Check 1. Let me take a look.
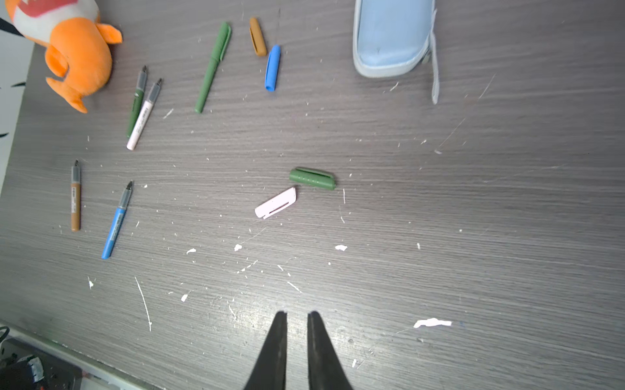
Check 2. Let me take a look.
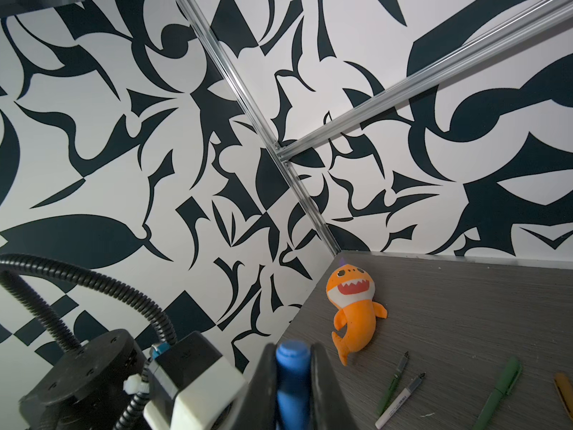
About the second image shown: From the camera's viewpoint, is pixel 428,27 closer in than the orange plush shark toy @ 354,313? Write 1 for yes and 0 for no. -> 1
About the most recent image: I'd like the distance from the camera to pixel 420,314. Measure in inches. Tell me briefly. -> Close to 20.6 inches.
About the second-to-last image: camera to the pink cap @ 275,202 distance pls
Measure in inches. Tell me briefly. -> Around 10.9 inches.
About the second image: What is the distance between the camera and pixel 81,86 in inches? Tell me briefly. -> Around 22.3 inches.
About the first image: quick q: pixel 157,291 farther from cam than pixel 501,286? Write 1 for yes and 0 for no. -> 1
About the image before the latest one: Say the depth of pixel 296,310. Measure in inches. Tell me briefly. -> Somewhere near 10.3 inches.
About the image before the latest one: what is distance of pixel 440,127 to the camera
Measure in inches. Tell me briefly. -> Around 9.5 inches.
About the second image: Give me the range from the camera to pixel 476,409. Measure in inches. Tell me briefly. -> Maybe 14.0 inches.
